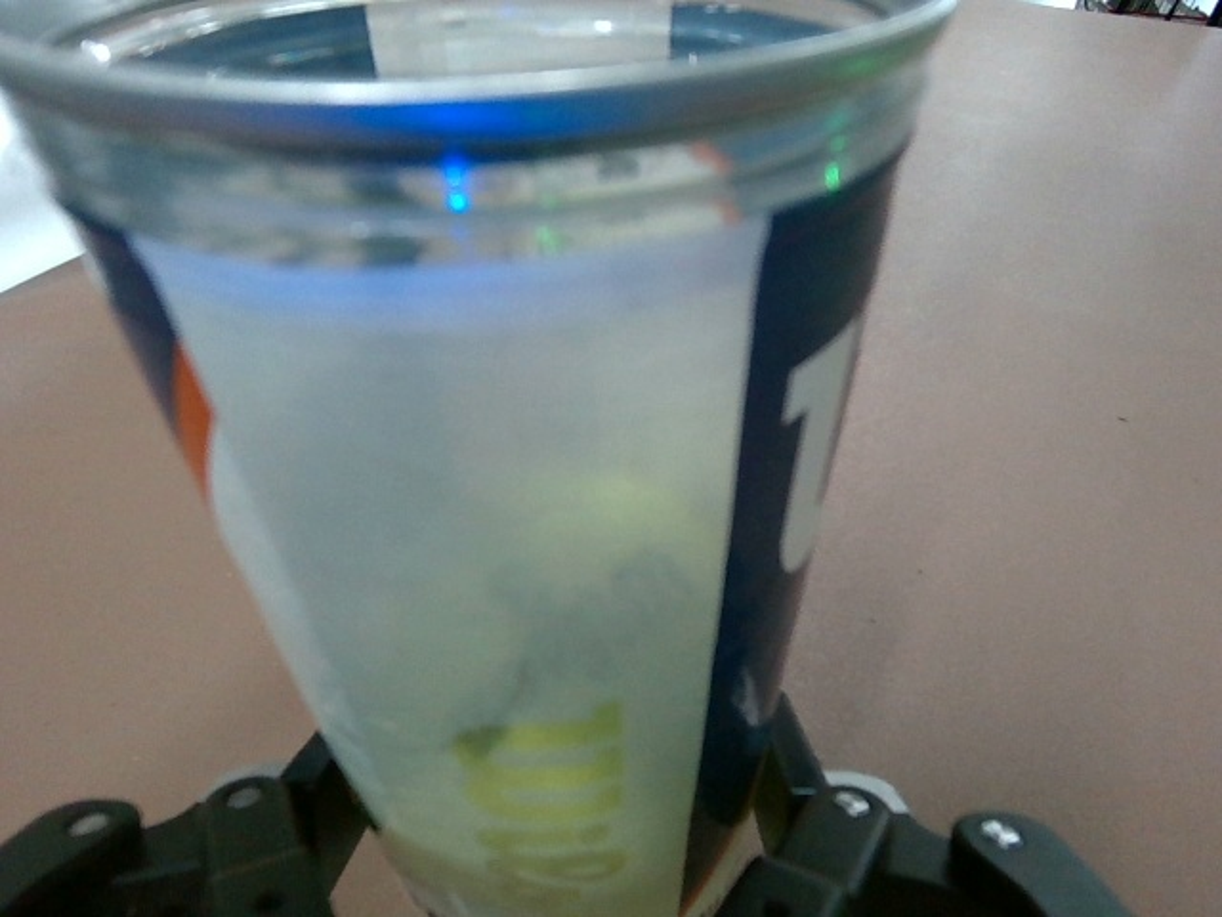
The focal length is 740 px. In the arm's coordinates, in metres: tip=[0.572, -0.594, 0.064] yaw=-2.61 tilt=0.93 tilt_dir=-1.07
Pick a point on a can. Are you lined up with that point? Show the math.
Can: at (514, 478)
Where the gripper would land if lowered straight down: (576, 858)
Error right in the picture ≈ -0.001 m
Error up in the picture ≈ -0.035 m (measured parallel to the ground, though from here the point appears above the landing spot)
Picture right, in the arm's axes = (cos(yaw), sin(yaw)) = (cos(-2.61), sin(-2.61)) = (-0.862, -0.507)
Picture up, in the arm's axes = (-sin(yaw), cos(yaw)) = (0.507, -0.862)
Move = error right × picture right + error up × picture up = -0.001 × (-0.862, -0.507) + (-0.035) × (0.507, -0.862) = (-0.017, 0.031) m
Goal = tip + move = (0.572, -0.594) + (-0.017, 0.031) = (0.555, -0.563) m
Length of the move = √((-0.017)² + 0.031²) = 0.035 m
Lined up (within 0.02 m)? 0.035 ≥ 0.02, so no
